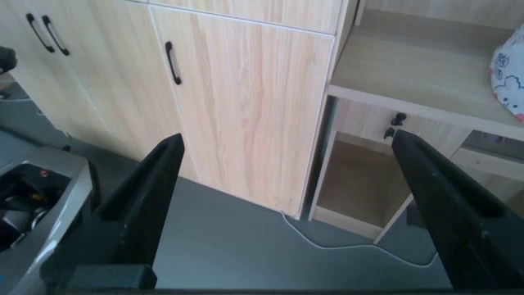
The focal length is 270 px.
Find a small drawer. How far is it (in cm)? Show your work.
Position in the image: (363, 119)
Endpoints: (335, 113), (459, 144)
Apparent size = sqrt((459 - 335)^2 + (144 - 113)^2) = 128 px
Physical size ≈ 29.0 cm
Depth = focal length * physical size / apparent size = 270 * 29.0 / 128 = 61.2 cm
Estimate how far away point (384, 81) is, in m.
0.632
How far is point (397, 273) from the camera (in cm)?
102.3
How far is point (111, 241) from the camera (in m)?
0.075
